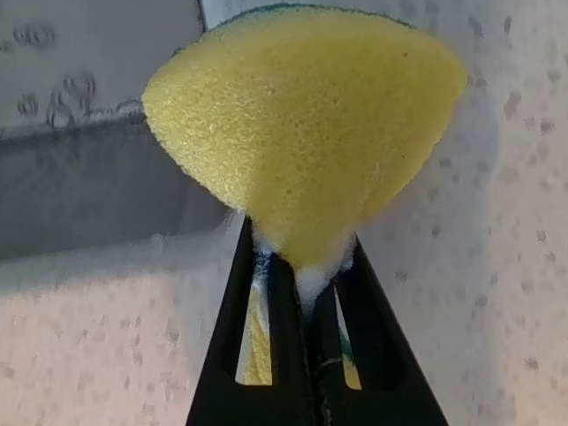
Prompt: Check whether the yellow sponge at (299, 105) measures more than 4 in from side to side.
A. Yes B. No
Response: B

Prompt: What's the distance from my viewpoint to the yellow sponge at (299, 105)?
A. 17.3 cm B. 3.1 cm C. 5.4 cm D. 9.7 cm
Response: D

